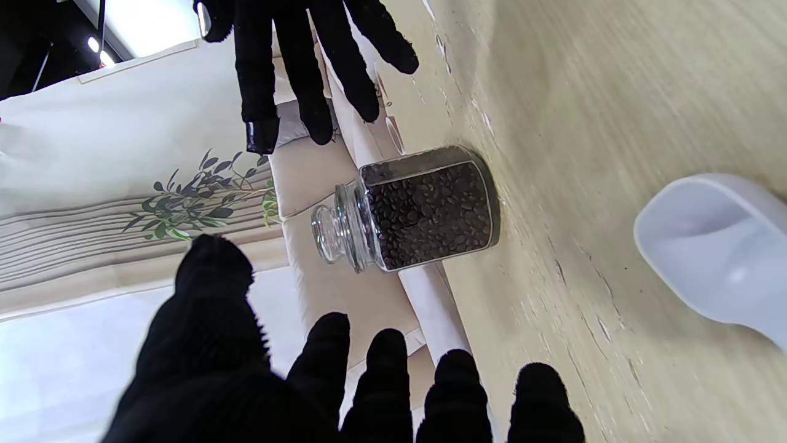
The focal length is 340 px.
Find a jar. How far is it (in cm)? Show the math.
Location: (423, 209)
Edges: (392, 158), (417, 266)
Span in pixels = sqrt((417 - 392)**2 + (266 - 158)**2) = 111 px
True span ~ 10.9 cm
Distance from the camera = focal length * true span / span in pixels = 340 * 10.9 / 111 = 33.4 cm
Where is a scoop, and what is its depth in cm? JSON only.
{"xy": [719, 246], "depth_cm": 10.7}
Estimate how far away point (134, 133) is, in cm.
89.6
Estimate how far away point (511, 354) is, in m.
0.38
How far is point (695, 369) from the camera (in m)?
0.15
